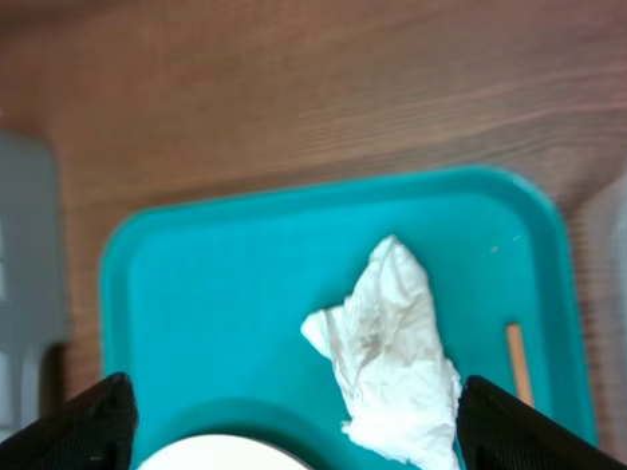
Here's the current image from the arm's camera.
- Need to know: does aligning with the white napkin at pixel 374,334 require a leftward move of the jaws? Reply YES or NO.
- NO
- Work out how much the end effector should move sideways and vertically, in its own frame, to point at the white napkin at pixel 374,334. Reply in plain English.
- It's 4.6 cm right and 8.4 cm down in the gripper's frame.
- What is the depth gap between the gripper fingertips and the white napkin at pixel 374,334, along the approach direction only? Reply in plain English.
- That'd be 13.6 cm.
